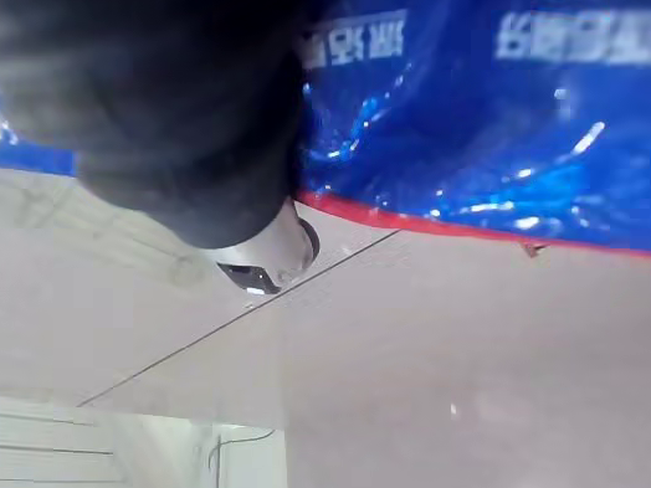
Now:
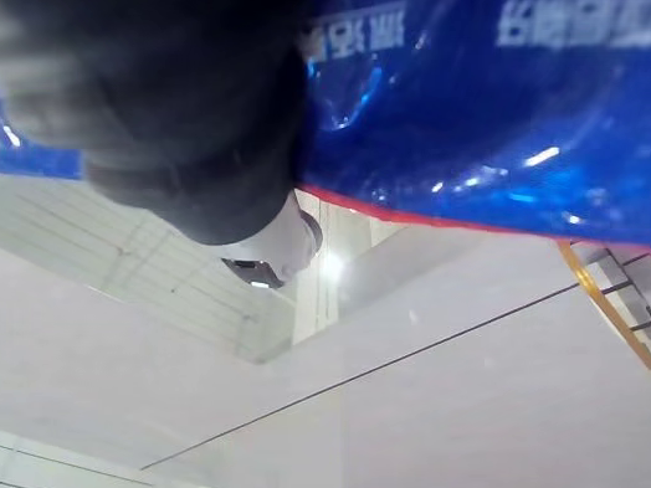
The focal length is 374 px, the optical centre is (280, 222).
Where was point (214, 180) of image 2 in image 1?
on the gripper
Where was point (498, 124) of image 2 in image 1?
on the gripper
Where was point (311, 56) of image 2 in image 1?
moved
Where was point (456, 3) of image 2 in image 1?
on the gripper
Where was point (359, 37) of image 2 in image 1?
moved
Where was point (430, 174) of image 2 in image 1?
on the gripper
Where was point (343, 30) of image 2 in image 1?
moved
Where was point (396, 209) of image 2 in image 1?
on the gripper
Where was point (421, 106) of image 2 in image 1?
on the gripper
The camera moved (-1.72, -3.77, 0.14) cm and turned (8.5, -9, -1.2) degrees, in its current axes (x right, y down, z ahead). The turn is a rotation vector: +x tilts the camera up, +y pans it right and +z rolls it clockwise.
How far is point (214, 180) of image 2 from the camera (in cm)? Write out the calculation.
In image 1: it moves with the camera, so can't triangulate
Depth ≈ 6.9 cm
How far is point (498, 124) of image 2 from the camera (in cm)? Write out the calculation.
In image 1: it moves with the camera, so can't triangulate
Depth ≈ 5.9 cm
